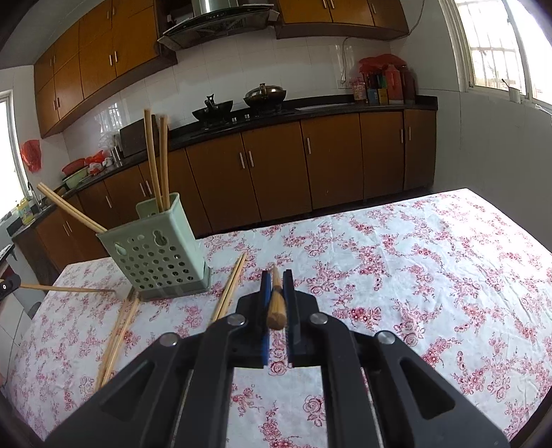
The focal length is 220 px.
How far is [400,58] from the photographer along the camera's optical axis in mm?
1271

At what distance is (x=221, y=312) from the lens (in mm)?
257

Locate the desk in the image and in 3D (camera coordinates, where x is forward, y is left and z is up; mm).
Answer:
[437, 276], at (237, -226, -74)

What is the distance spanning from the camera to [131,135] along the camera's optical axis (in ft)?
5.02

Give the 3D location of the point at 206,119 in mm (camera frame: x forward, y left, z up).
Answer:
(1355, 490, 733)

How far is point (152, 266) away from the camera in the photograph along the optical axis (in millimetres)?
263

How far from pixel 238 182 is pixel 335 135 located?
697 mm

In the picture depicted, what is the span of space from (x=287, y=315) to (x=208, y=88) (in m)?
1.92

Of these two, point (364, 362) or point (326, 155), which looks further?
point (326, 155)

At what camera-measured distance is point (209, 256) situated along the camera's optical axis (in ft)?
1.23

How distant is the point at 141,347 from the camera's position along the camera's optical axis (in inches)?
8.55

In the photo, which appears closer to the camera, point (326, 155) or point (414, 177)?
point (326, 155)

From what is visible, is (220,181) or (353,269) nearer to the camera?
(353,269)

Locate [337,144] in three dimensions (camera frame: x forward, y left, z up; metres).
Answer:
(1.314, -0.399, 0.516)

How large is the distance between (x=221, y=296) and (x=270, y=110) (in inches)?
56.14

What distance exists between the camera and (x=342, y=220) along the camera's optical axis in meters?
0.40

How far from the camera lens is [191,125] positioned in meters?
1.62

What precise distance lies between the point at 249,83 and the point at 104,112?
57.15 inches
